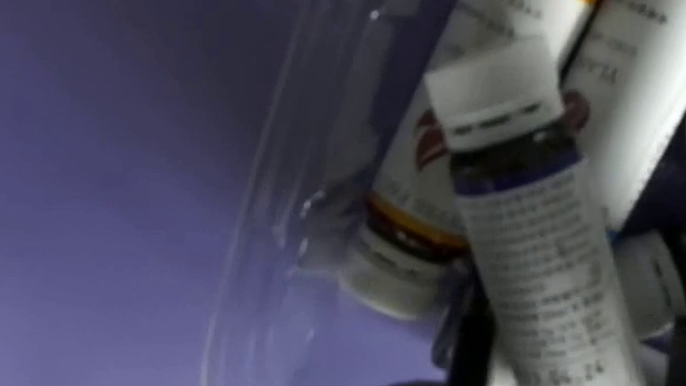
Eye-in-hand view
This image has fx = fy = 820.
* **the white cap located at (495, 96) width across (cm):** 1.5
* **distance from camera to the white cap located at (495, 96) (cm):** 13.3
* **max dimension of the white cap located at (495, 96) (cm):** 2.1
